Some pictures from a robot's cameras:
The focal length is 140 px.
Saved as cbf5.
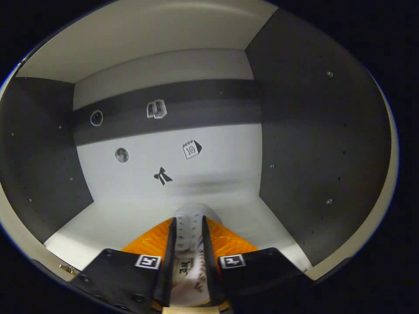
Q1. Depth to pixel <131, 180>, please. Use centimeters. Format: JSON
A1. {"answer_cm": 29.6}

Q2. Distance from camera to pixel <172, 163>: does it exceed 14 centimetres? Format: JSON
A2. {"answer": true}

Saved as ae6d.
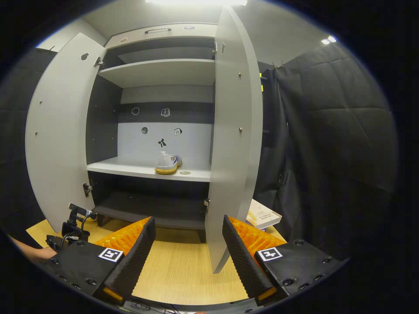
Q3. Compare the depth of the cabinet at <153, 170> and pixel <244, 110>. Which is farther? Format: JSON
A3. {"answer": "cabinet at <153, 170>"}

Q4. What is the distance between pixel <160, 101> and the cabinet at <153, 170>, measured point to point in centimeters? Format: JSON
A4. {"answer_cm": 41.1}

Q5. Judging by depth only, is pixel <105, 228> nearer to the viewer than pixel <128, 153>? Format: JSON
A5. {"answer": true}

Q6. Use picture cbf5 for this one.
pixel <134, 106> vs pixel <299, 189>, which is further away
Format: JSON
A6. {"answer": "pixel <134, 106>"}

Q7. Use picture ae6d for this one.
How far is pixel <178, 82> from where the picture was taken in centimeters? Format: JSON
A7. {"answer_cm": 58.2}

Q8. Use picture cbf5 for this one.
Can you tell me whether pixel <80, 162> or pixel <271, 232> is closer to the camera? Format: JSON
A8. {"answer": "pixel <271, 232>"}

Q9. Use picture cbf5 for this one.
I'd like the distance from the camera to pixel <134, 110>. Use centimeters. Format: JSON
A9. {"answer_cm": 25.8}

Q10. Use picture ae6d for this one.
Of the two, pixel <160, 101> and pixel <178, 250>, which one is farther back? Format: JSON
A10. {"answer": "pixel <160, 101>"}

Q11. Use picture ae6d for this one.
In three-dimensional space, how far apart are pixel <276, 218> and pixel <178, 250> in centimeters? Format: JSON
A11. {"answer_cm": 48.6}

